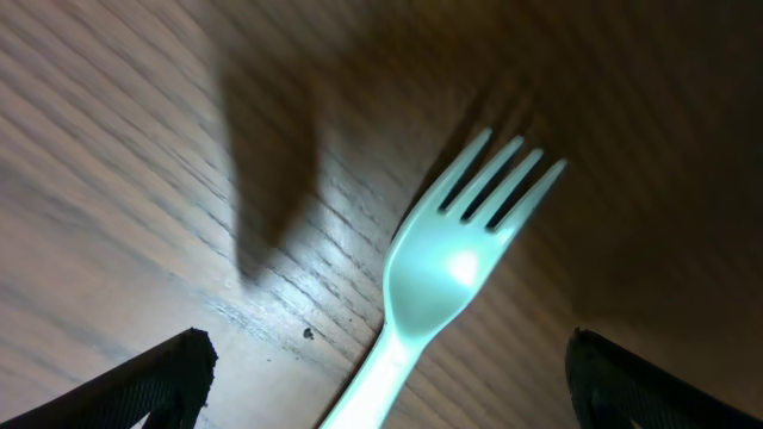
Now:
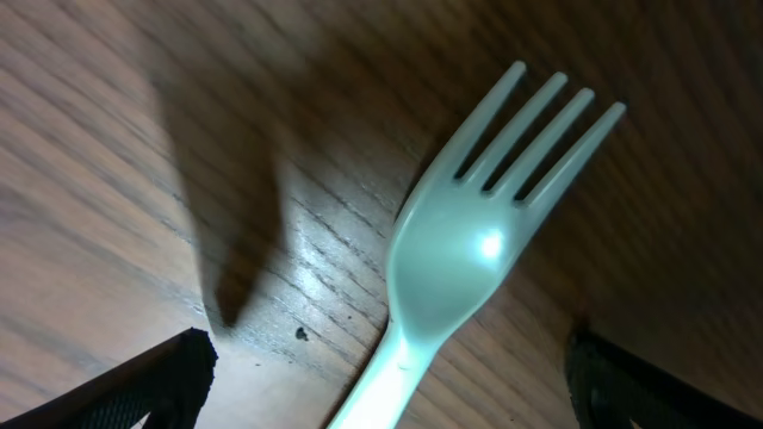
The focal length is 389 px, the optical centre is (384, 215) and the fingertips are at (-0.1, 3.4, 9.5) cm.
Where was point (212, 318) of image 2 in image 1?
[233, 318]
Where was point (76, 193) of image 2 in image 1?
[125, 210]
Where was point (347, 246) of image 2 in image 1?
[351, 259]
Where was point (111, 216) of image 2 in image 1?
[154, 229]
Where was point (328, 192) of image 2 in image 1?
[337, 215]
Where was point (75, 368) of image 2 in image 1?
[107, 360]
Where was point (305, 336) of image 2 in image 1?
[311, 336]
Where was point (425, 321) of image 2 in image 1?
[413, 325]
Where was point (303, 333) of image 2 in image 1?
[310, 332]
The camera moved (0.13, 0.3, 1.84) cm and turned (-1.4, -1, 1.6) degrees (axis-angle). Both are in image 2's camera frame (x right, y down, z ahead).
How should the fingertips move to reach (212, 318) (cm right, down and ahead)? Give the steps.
Same point in image 1: (233, 318)
Lens distortion: small
Corrected for the turn = (233, 318) rotated by (1.4, 1, -1.6) degrees = (244, 311)
Shift in x = 244 - 212 = 32 px
Pixels from centre = 244 - 384 = -140 px
Depth = (focal length · move right - pixels from centre · move ahead) / shift = (389 · 0.13 - (-140) · 1.84) / 32 = (50.57 - (-257.6)) / 32 = 308.17 / 32 = 9.6 cm
Right of the camera = (x - centre x) · depth / focal length = (212 - 384) · 9.6 / 389 = -4.2 cm
Down from the camera = (y - centre y) · depth / focal length = (318 - 215) · 9.6 / 389 = 2.5 cm
From the fingertips = (right, down, depth) - fingertips = (-4.2, 2.5, 9.6) - (-0.1, 3.4, 9.5) = (-4.1, -0.9, 0.1) cm
Is that point where the fingertips would close? maybe
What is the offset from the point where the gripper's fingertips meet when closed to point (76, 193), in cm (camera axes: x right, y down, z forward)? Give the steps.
Same point in image 1: (125, 210)
Lens distortion: small
Corrected for the turn = (125, 210) rotated by (1.4, 1, -1.6) degrees = (134, 208)
Shift in x = 134 - 76 = 58 px
Pixels from centre = 134 - 384 = -250 px
Depth = (focal length · move right - pixels from centre · move ahead) / shift = (389 · 0.13 - (-250) · 1.84) / 58 = (50.57 - (-460)) / 58 = 510.57 / 58 = 8.8 cm
Right of the camera = (x - centre x) · depth / focal length = (76 - 384) · 8.8 / 389 = -7.0 cm
Down from the camera = (y - centre y) · depth / focal length = (193 - 215) · 8.8 / 389 = -0.5 cm
From the fingertips = (right, down, depth) - fingertips = (-7.0, -0.5, 8.8) - (-0.1, 3.4, 9.5) = (-6.9, -3.9, -0.7) cm
Is that point where the fingertips would close? no
